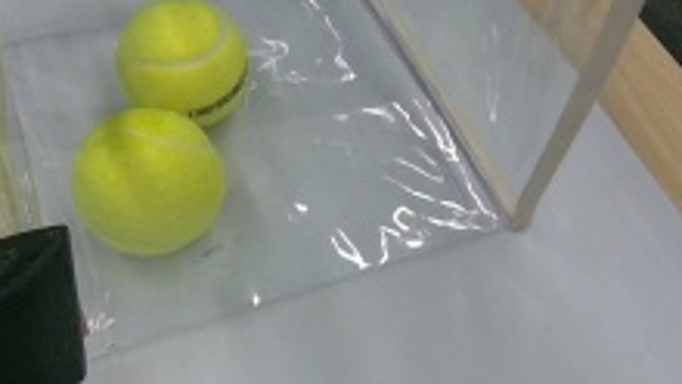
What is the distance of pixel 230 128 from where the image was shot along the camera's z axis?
14.61 inches

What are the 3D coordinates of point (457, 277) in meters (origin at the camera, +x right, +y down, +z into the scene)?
(0.058, 0.043, 0.335)

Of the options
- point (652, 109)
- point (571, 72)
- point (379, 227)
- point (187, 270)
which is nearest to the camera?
point (571, 72)

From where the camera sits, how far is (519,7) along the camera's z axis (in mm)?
453

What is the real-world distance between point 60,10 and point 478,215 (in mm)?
272

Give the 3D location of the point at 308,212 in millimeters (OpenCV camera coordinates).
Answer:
(-16, 10, 346)

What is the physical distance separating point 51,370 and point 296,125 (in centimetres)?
30.2

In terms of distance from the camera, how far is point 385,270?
0.333 metres

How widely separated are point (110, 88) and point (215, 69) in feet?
0.269

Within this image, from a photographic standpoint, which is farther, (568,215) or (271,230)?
(568,215)

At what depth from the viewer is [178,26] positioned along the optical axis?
333 mm

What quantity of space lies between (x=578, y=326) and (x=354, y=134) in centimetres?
15.4

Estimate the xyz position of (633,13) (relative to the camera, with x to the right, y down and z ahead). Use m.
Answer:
(0.108, -0.066, 0.248)

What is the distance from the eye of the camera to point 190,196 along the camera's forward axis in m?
0.294

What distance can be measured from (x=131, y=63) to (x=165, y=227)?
8.9cm

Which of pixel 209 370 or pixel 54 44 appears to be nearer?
pixel 209 370

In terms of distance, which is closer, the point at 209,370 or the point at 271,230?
the point at 209,370

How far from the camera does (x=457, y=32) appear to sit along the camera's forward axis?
0.430 m

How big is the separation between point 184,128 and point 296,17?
15.9cm

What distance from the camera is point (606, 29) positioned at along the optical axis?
25.4cm

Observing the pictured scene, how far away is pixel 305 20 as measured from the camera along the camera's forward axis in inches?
16.63

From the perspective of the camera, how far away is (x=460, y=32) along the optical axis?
43.1 centimetres

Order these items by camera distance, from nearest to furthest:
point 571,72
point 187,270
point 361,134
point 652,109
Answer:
point 571,72 < point 187,270 < point 361,134 < point 652,109
